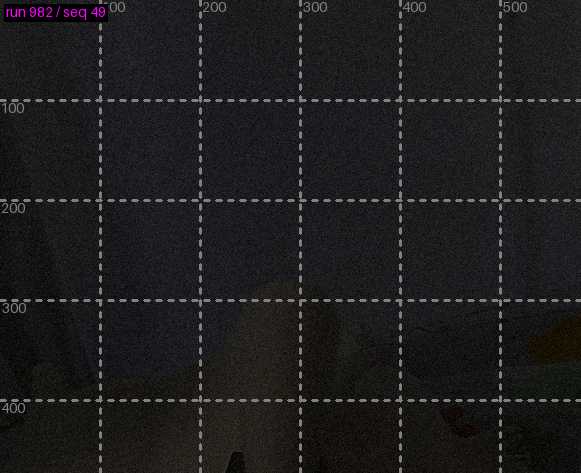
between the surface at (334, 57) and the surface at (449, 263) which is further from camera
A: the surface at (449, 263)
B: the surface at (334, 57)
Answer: A
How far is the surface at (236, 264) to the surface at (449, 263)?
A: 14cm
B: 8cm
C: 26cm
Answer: A
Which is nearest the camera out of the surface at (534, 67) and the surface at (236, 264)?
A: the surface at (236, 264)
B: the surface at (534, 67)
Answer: B
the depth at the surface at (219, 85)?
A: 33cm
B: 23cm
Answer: A
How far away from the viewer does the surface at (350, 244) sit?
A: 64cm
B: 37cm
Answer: B
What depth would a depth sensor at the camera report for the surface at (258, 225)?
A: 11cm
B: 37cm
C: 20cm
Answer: B
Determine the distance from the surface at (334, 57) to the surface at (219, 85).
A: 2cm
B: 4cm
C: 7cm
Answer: C
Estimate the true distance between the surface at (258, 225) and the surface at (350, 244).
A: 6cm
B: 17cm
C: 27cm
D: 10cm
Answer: A
